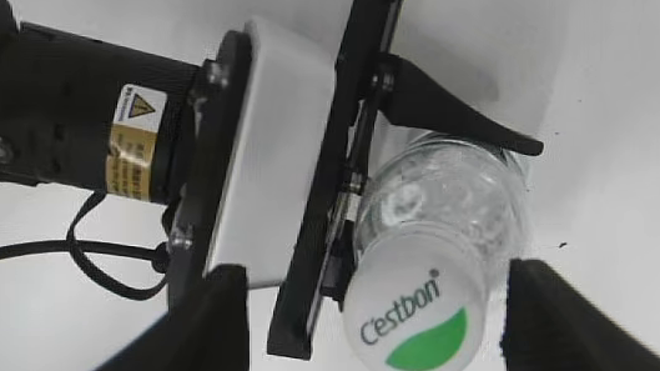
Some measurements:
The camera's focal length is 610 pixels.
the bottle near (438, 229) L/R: right
